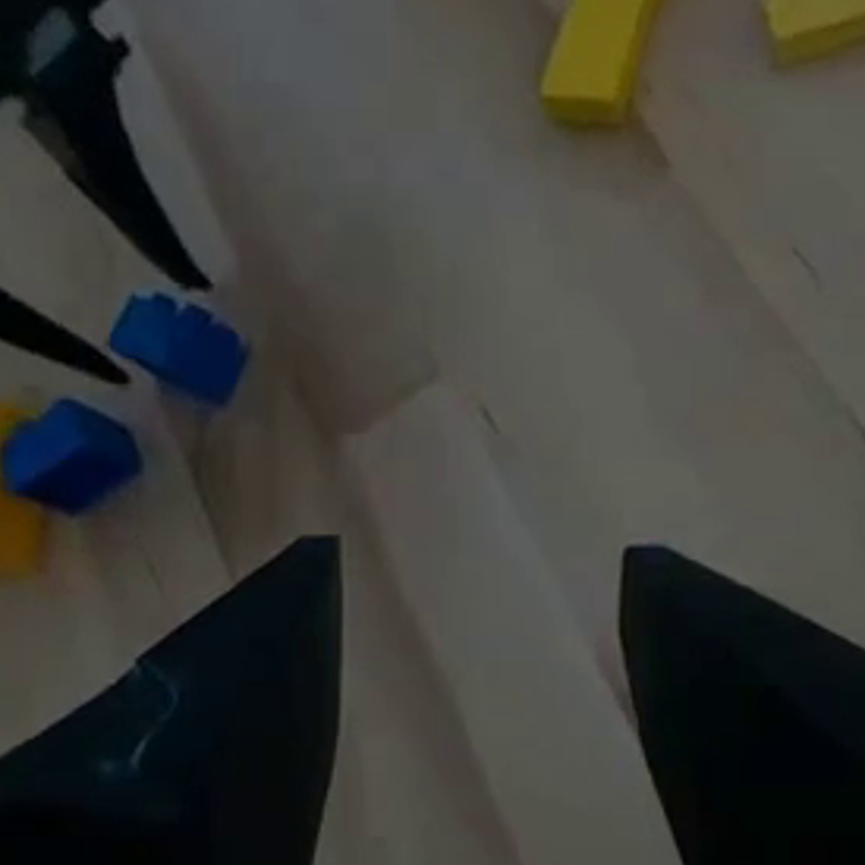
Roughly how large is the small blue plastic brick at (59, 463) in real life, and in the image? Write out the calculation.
Real size ≈ 3.8 cm
Edges: (20, 493), (116, 422)
Apparent size = √((116 − 20)² + (493 − 422)²) = 119 px
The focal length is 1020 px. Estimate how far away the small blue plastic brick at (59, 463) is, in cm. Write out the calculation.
Distance = focal length × real size / apparent size = 1020 × 3.8 / 119 = 32.6 cm
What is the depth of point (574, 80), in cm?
31.9
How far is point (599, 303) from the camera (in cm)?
31.0
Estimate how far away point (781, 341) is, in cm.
28.6
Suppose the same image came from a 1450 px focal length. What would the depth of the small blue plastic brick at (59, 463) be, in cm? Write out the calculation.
Distance = focal length × real size / apparent size = 1450 × 3.8 / 119 = 46.3 cm
